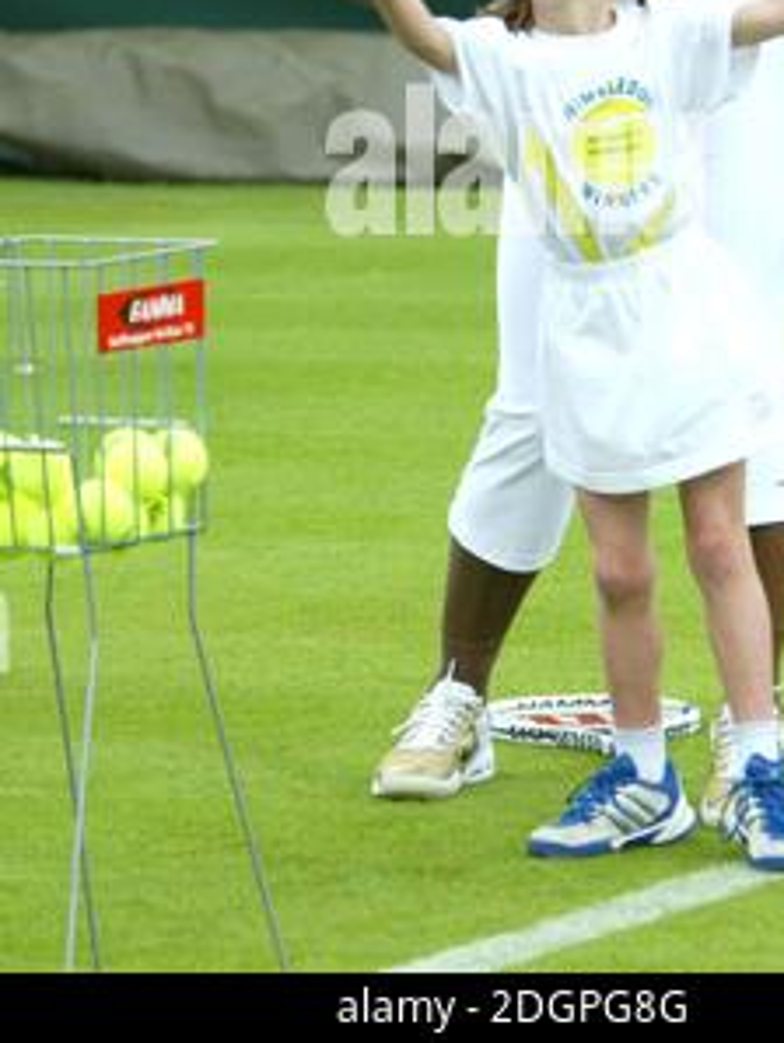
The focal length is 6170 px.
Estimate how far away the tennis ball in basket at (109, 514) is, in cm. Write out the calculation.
Edges: (109, 479), (110, 544)
True size ≈ 7.9 cm
Size in the image = √((110 - 109)² + (544 - 479)²) = 65 px
Distance = focal length · true size / size in the image = 6170 · 7.9 / 65 = 749.9 cm
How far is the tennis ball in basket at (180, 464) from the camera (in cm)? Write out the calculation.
Edges: (174, 425), (192, 493)
True size ≈ 8.7 cm
Size in the image = √((192 - 174)² + (493 - 425)²) = 70 px
Distance = focal length · true size / size in the image = 6170 · 8.7 / 70 = 766.8 cm
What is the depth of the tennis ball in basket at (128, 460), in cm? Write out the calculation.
Edges: (139, 428), (139, 500)
True size ≈ 8.9 cm
Size in the image = 500 - 428 = 72 px
Distance = focal length · true size / size in the image = 6170 · 8.9 / 72 = 762.7 cm
